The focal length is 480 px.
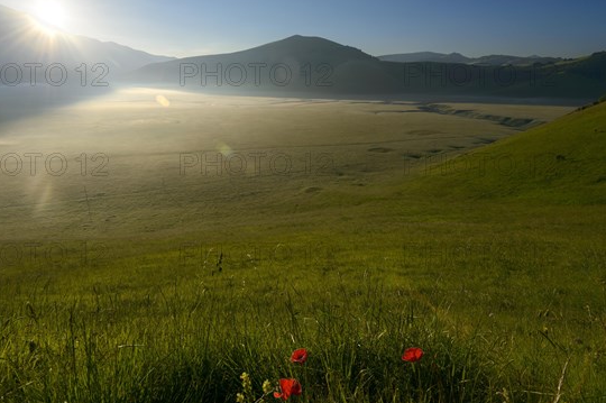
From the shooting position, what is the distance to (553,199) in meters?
44.3

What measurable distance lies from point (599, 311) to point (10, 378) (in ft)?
39.4

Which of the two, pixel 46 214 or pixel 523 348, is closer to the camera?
pixel 523 348

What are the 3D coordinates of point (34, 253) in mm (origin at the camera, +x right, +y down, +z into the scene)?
(-17665, 3395, 30951)

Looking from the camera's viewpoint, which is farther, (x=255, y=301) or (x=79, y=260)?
(x=79, y=260)

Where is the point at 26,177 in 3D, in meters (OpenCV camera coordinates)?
(-44.99, -3.83, 76.39)

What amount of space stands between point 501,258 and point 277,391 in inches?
695

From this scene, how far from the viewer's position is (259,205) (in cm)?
5595

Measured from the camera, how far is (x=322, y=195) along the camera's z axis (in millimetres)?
59339

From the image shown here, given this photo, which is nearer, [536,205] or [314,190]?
[536,205]

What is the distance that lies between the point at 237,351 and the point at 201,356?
31 centimetres

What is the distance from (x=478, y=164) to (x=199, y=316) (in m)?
62.1

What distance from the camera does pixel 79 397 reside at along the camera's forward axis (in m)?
3.03

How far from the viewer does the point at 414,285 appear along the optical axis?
44.8ft

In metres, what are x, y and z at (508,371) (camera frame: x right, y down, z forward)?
(1.69, 1.39, 4.00)

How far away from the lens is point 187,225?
1879 inches

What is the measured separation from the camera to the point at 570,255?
1947cm

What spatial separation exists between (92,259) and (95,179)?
5468cm

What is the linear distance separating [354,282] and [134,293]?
683 centimetres

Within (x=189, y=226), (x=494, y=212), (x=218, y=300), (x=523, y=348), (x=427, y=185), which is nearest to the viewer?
(x=523, y=348)

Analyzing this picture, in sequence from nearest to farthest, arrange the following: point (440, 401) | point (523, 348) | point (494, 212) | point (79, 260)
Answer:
point (440, 401) < point (523, 348) < point (79, 260) < point (494, 212)

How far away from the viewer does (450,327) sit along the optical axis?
476 centimetres

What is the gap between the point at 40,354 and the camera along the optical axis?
390 cm
